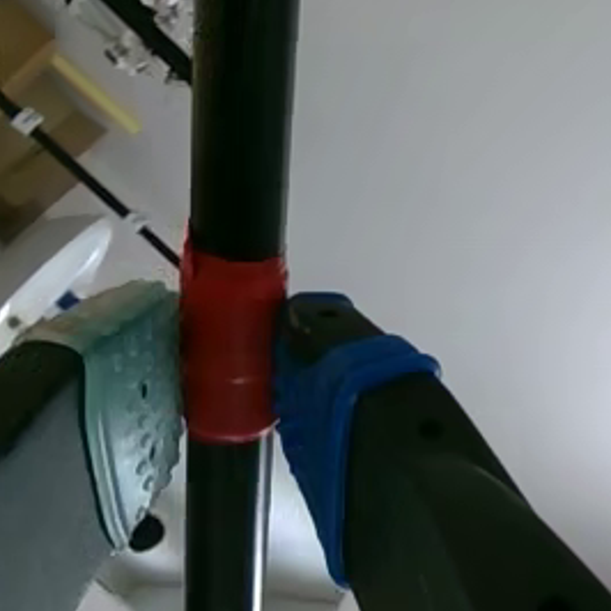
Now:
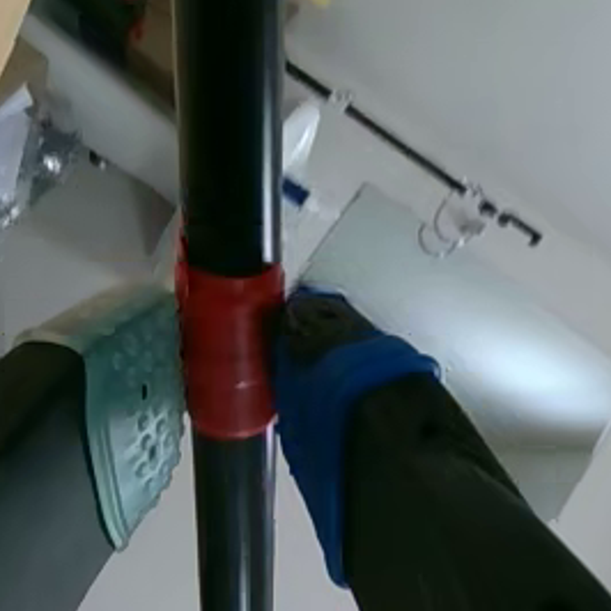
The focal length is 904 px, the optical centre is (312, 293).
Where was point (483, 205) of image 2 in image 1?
hidden
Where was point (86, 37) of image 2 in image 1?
out of view
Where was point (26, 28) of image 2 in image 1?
out of view
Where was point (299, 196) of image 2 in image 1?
hidden
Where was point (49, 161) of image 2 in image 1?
out of view
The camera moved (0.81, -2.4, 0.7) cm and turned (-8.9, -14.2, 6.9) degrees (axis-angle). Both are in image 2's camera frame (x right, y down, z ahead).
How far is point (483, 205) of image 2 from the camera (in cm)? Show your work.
Match in image 1: hidden, so can't triangulate
Depth by eye ≈ 162.6 cm
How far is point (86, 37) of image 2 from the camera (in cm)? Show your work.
Match in image 1: out of view, so can't triangulate
Depth by eye ≈ 212.3 cm
